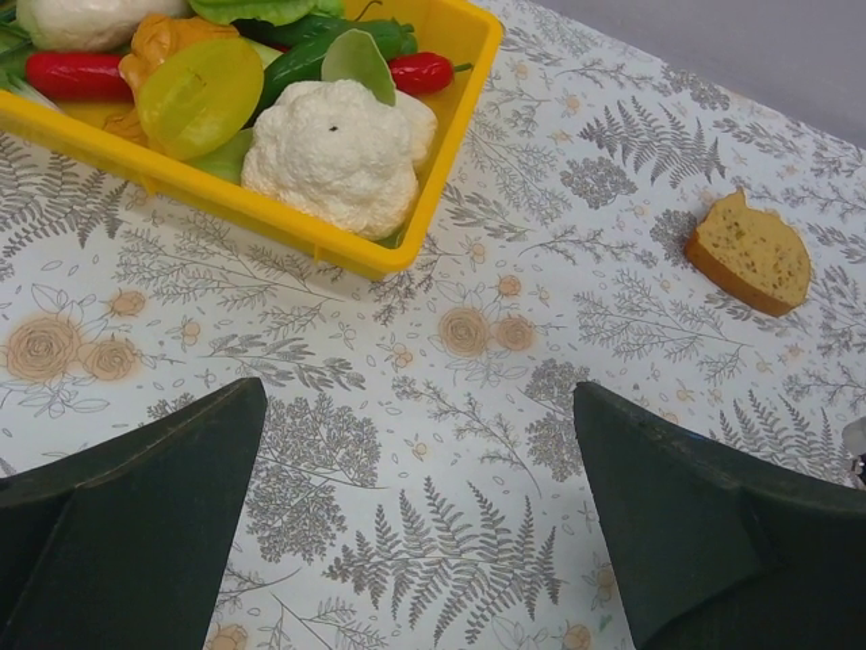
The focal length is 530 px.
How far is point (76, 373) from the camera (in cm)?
33.1
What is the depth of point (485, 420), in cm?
38.0
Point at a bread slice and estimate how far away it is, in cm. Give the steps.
Location: (744, 247)
Edges: (705, 218), (805, 292)
Span in pixels = sqrt((805 - 705)**2 + (292 - 218)**2) = 124 px
Actual span ~ 10.8 cm
Distance = focal length * actual span / span in pixels = 530 * 10.8 / 124 = 46.2 cm
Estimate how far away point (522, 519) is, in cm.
36.3
